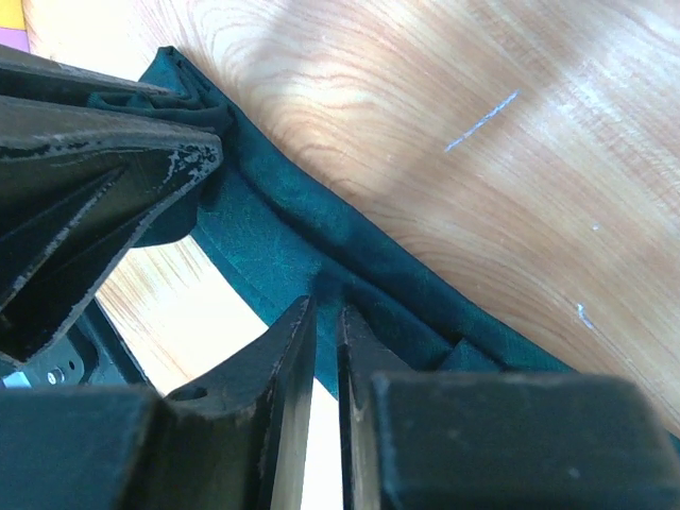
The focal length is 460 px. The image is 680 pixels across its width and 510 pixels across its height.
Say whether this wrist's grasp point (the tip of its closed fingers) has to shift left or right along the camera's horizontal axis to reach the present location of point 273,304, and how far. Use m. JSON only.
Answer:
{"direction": "left", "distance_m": 0.019}

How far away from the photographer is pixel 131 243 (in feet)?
0.43

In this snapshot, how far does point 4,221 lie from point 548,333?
0.13 metres

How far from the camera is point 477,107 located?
11.6 centimetres

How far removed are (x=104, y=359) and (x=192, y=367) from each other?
8.0cm

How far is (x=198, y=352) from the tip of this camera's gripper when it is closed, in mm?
93

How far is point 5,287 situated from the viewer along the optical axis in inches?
3.77

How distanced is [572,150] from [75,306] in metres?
0.13

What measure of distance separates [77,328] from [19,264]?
0.639ft

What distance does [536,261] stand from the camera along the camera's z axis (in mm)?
118

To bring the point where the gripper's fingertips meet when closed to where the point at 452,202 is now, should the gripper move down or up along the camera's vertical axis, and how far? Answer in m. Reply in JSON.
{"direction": "up", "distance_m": 0.032}

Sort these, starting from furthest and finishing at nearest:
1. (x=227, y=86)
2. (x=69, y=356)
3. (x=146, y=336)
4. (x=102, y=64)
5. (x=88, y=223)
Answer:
1. (x=69, y=356)
2. (x=146, y=336)
3. (x=102, y=64)
4. (x=227, y=86)
5. (x=88, y=223)

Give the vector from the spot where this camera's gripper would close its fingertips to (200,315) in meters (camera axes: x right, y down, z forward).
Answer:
(-0.058, 0.010, 0.055)

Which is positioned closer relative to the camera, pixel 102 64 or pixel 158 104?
pixel 158 104

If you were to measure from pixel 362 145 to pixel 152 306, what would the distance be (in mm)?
145

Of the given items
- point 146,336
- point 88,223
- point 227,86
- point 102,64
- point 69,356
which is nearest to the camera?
point 88,223

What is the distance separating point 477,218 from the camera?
12.3 centimetres

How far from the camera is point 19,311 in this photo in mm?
111

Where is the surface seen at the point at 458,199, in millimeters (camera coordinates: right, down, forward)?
(33, -15, 125)

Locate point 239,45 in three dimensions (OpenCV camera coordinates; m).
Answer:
(-0.034, -0.071, 0.153)

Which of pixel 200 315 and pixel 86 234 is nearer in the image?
pixel 86 234

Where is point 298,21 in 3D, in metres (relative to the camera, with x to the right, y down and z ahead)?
(-0.013, -0.071, 0.138)

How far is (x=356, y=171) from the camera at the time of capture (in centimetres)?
14.1

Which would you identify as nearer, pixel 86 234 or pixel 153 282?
pixel 86 234

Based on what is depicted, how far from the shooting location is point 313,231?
5.84 inches

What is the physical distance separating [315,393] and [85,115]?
0.12 metres

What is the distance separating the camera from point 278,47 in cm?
14.5
